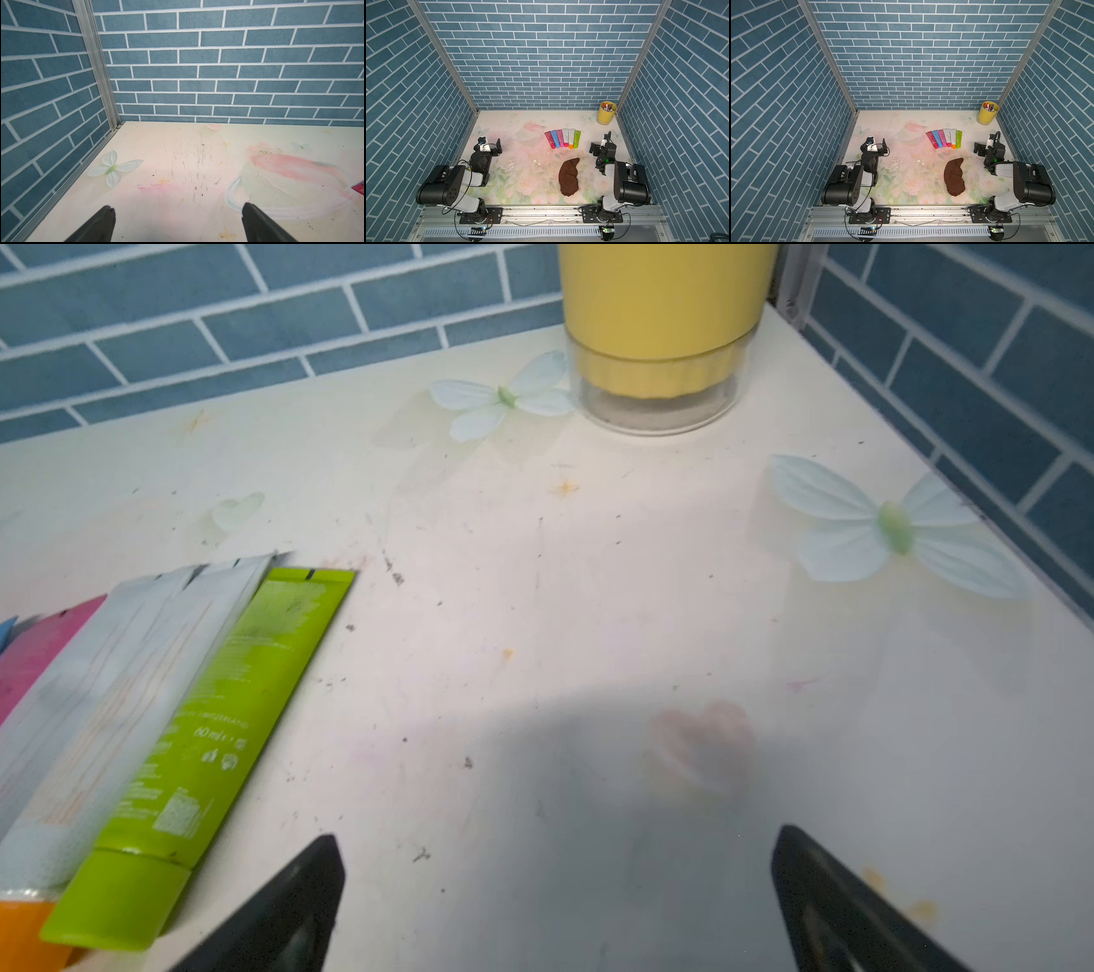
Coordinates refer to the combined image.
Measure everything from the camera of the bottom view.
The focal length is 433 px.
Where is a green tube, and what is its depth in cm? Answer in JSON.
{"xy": [244, 721], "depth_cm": 17.2}
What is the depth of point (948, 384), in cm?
27.5
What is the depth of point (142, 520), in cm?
29.5
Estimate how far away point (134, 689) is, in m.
0.185
